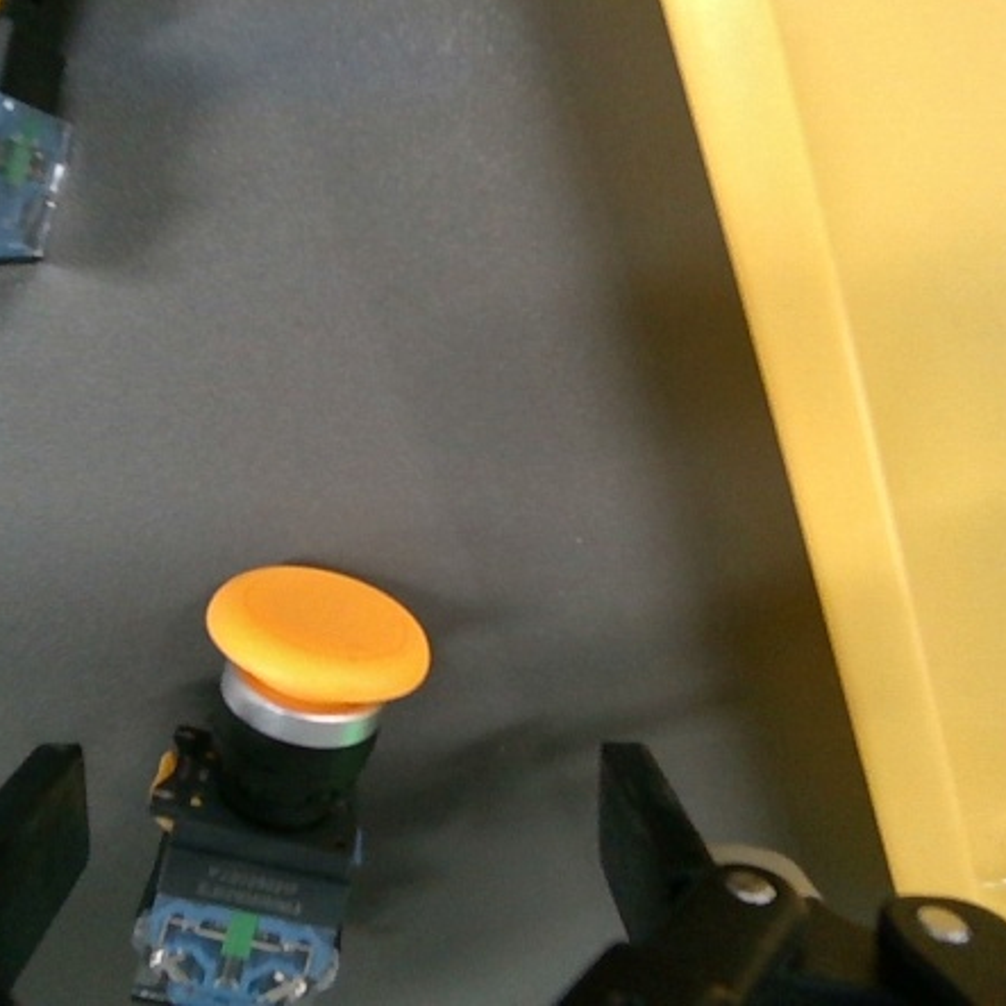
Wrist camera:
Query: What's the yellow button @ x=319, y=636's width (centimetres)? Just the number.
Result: 3.8
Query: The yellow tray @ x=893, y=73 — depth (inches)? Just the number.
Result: 6.0
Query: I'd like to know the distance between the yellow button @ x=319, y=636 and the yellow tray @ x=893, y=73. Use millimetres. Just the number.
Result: 141
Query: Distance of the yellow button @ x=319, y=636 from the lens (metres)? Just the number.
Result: 0.152
